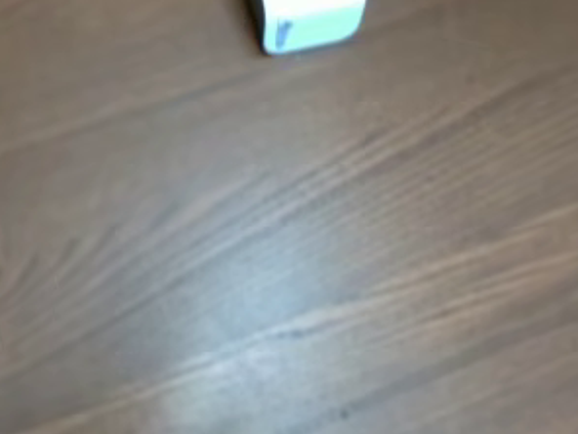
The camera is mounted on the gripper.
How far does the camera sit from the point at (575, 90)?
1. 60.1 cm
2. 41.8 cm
1
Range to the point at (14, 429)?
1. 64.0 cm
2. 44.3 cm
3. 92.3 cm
2
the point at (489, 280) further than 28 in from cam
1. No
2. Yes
1
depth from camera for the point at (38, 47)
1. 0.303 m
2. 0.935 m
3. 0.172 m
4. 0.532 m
4
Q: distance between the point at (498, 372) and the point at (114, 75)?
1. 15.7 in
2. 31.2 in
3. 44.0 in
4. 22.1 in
1
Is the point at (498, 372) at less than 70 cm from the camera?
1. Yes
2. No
1
